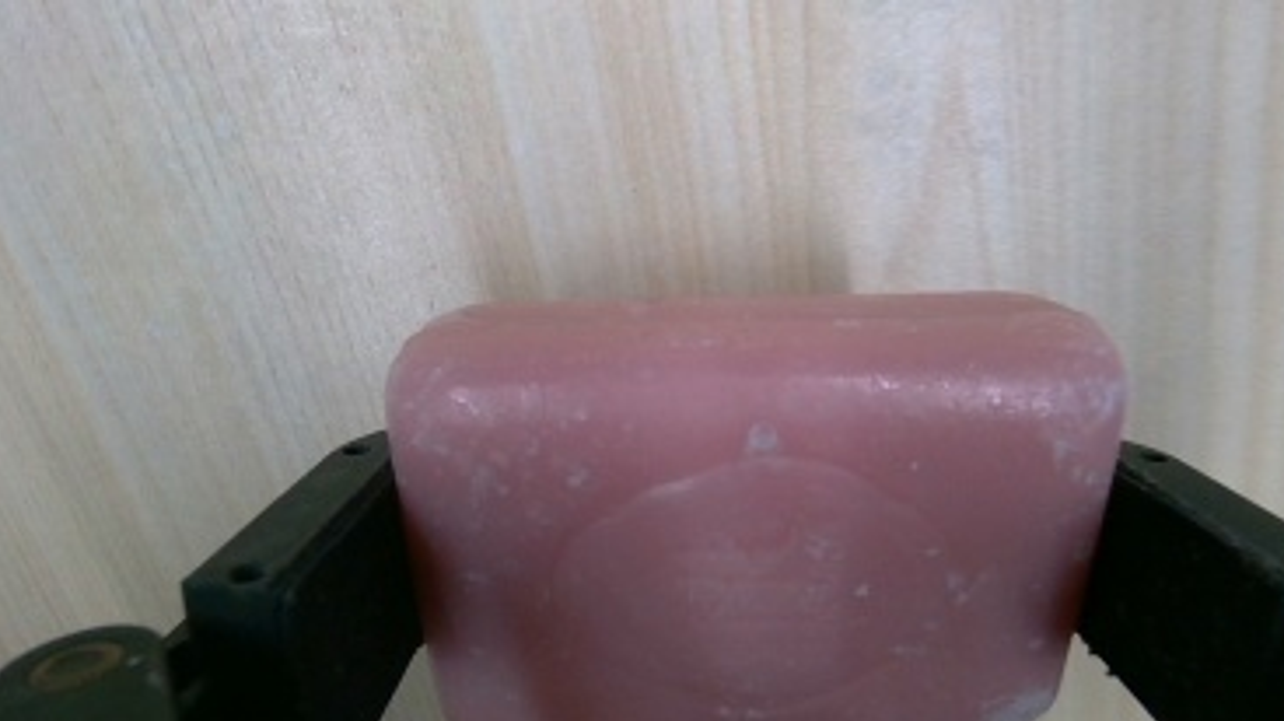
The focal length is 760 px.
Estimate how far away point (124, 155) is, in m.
0.115
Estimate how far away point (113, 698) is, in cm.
5.8
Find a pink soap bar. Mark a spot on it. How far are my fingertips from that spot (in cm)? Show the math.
Where the fingertips would meet: at (737, 463), depth ~ 11.2 cm
Pink soap bar: at (753, 498), depth ~ 7.6 cm
Ahead = object depth - fingertip depth = 7.6 - 11.2 = -3.6 cm
Right of the fingertips ~ -0.1 cm
Down from the fingertips ~ 0.1 cm
Straight-line distance = sqrt(ahead**2 + right**2 + down**2) = sqrt((-3.6)**2 + (-0.1)**2 + 0.1**2) = 3.6 cm
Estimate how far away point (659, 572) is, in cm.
7.9
